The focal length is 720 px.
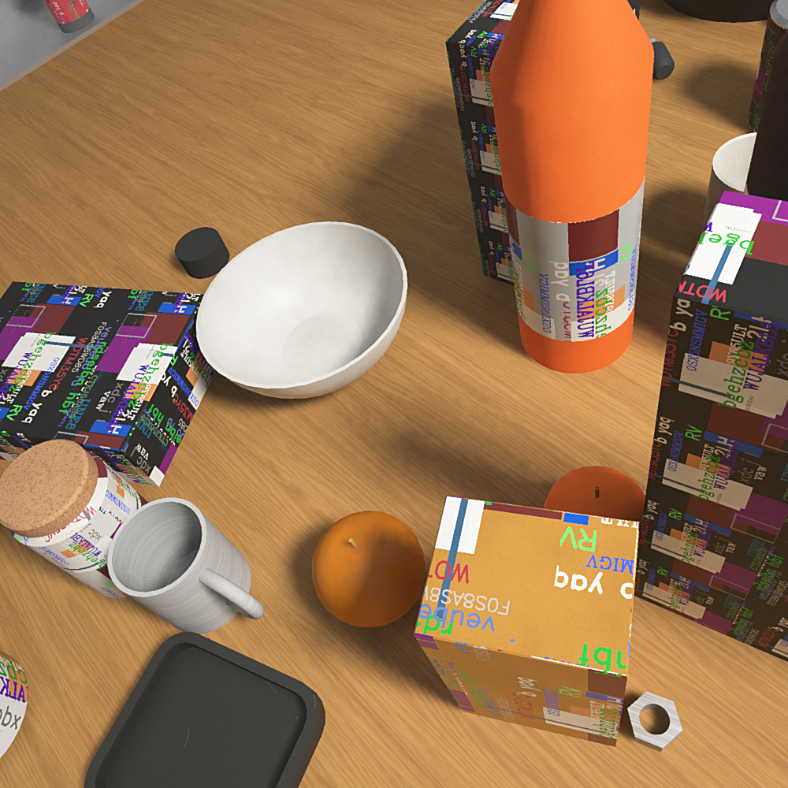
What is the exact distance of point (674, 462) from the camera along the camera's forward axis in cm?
31.0

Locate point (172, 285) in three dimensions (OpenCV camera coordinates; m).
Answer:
(-0.222, -0.109, 0.723)

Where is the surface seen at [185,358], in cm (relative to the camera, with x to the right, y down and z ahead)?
(-17.3, -2.9, 59.9)

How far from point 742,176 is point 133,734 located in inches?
23.96

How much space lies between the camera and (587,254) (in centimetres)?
45.7

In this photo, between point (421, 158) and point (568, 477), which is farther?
point (421, 158)

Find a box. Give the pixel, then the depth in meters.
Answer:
(100, 373), 0.589 meters

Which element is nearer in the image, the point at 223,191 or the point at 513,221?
the point at 513,221

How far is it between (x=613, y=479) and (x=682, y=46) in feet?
1.83

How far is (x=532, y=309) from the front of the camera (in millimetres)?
522

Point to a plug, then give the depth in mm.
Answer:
[661, 61], 723 mm

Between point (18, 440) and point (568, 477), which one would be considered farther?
point (18, 440)

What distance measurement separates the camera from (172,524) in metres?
0.51

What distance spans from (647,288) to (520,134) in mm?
242

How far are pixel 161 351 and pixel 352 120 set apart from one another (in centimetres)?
38.7

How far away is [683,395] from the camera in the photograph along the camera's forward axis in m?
0.27

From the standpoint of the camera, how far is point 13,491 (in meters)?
0.46

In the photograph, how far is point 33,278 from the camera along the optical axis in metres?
0.78

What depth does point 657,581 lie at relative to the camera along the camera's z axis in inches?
16.46
